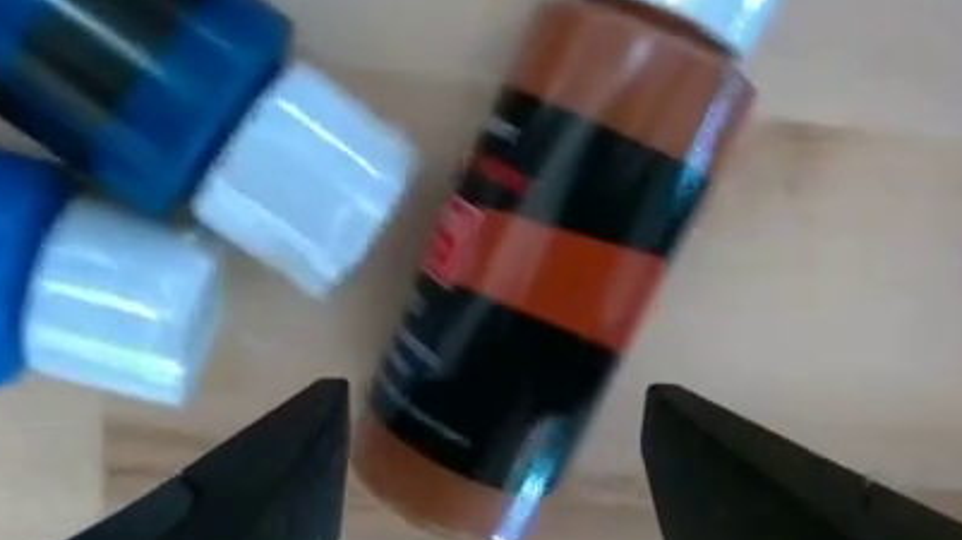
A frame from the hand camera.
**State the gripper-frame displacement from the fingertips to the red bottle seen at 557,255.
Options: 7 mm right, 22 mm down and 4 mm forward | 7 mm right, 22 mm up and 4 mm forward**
7 mm right, 22 mm up and 4 mm forward

